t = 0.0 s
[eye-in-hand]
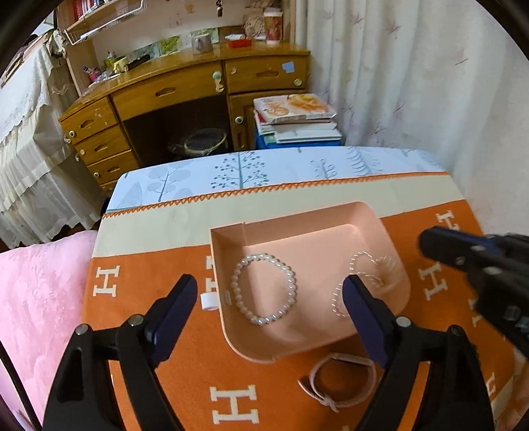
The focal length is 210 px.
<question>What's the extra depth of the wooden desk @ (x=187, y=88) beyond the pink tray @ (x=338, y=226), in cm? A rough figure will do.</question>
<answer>44</answer>
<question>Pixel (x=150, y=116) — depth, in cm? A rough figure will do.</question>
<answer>96</answer>
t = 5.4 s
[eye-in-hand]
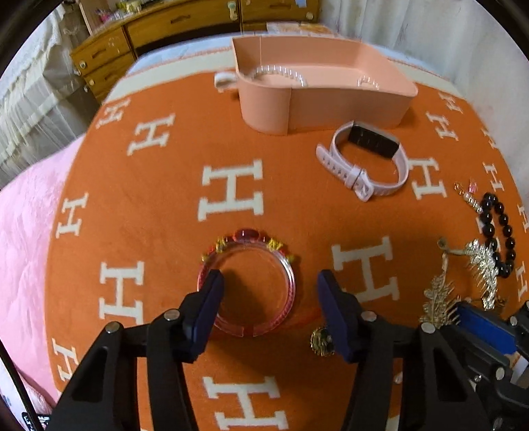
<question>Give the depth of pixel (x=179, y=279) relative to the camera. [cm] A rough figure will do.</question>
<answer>13</answer>
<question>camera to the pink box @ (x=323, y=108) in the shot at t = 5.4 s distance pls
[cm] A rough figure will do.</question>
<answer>15</answer>
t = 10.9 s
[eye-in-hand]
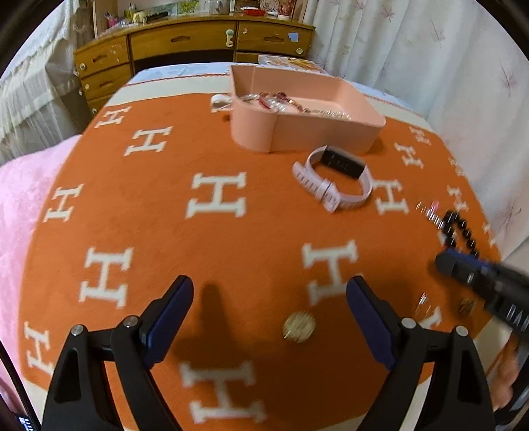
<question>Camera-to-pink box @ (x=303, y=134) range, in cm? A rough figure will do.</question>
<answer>19</answer>
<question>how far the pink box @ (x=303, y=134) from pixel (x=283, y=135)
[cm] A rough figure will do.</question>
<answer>2</answer>
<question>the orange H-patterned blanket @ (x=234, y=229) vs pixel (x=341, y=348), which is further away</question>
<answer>orange H-patterned blanket @ (x=234, y=229)</answer>
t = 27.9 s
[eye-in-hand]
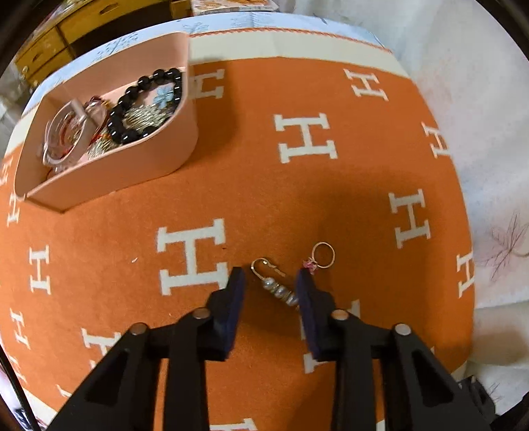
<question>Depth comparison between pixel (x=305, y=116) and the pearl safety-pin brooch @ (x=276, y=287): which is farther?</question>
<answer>pixel (x=305, y=116)</answer>
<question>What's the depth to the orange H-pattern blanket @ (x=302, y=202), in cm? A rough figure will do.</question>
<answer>14</answer>
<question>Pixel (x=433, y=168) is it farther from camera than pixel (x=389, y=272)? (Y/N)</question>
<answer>Y.</answer>
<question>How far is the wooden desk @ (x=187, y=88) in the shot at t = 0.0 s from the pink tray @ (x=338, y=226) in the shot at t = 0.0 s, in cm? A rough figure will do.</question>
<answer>80</answer>
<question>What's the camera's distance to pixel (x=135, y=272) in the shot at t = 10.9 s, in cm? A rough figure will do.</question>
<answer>13</answer>
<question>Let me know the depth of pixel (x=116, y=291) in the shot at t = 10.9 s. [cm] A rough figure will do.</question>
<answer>12</answer>
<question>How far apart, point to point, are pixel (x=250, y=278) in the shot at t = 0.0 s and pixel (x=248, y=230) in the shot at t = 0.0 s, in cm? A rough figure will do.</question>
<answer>5</answer>
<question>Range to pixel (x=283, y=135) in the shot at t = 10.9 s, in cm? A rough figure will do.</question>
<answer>19</answer>
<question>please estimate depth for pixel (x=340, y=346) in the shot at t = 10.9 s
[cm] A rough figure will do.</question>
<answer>12</answer>
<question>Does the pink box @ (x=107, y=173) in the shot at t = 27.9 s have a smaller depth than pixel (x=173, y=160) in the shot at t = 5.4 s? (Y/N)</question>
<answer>Y.</answer>
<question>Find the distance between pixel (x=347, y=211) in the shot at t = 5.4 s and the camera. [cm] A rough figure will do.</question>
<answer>14</answer>
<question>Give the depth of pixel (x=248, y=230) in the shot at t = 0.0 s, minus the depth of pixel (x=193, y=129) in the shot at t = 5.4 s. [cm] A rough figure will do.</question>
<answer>4</answer>
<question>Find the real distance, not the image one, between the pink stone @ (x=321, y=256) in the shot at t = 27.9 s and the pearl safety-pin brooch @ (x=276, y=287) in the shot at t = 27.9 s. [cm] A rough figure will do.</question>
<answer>4</answer>
